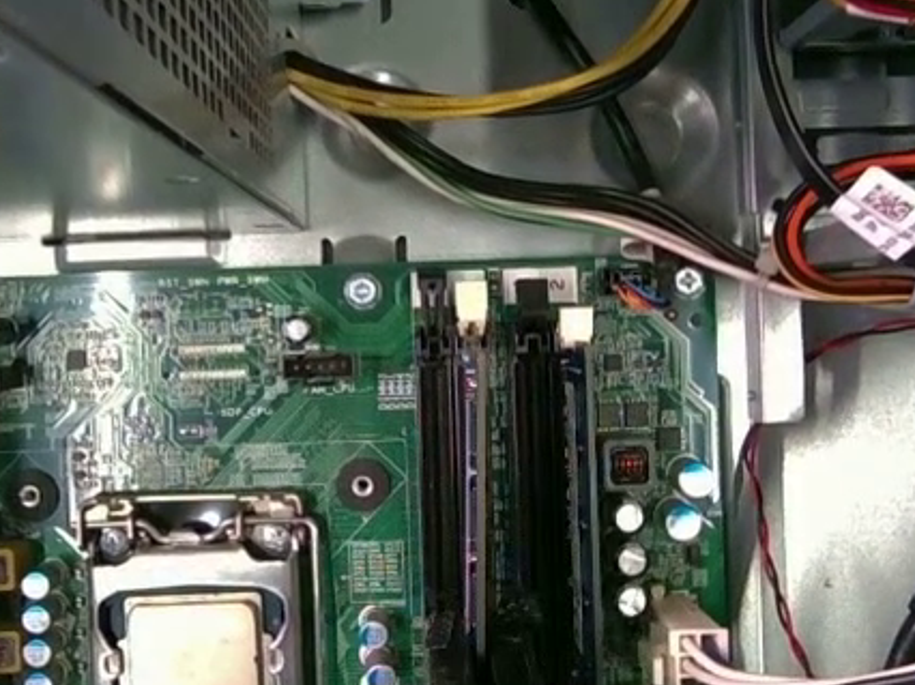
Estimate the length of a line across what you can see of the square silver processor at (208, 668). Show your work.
True size ≈ 3.0 cm
Edges: (123, 668), (263, 668)
Size in the image = 263 - 123 = 140 px
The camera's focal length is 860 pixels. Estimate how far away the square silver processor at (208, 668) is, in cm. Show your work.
Distance = focal length × true size / size in the image = 860 × 3.0 / 140 = 18.4 cm
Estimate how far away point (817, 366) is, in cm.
20.3
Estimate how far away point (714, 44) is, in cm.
19.8
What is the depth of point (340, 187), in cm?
19.9
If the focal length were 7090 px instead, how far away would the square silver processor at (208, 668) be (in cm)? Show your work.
Distance = focal length × true size / size in the image = 7090 × 3.0 / 140 = 151.9 cm
